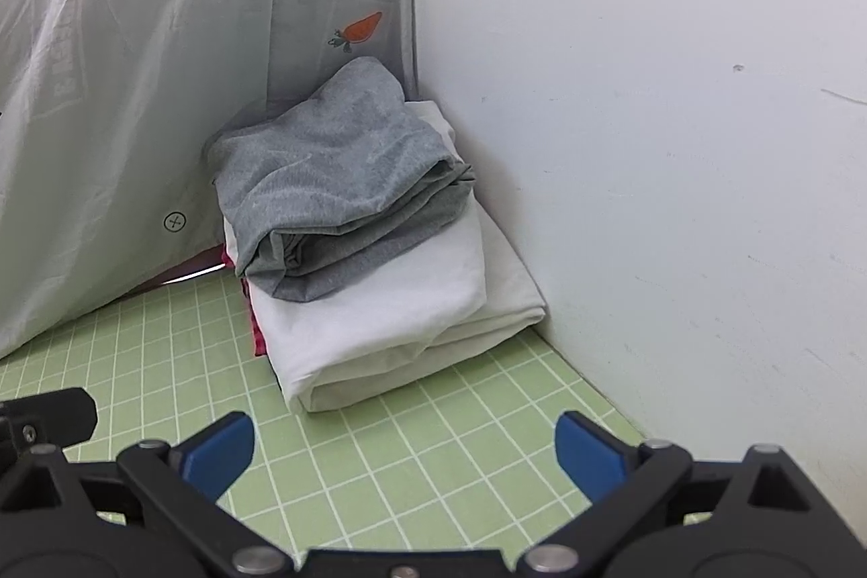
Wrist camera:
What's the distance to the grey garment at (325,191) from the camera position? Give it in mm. About 437 millimeters from the camera.
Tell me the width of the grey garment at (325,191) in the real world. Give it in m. I'd say 0.200 meters.
